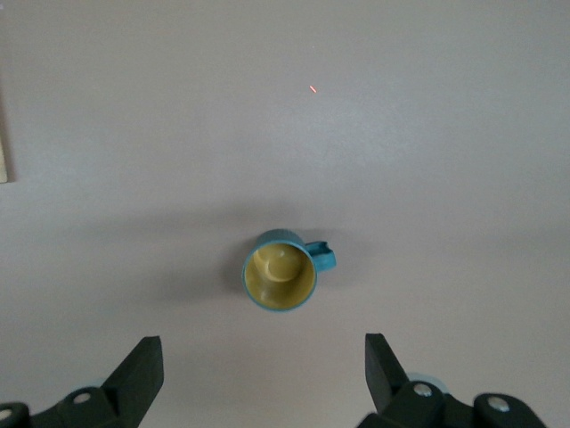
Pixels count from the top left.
tool tip to the cup at (x=281, y=267) along axis = 12.0 inches.
gripper tip distance to the handle at (x=323, y=258) = 9.1 inches.
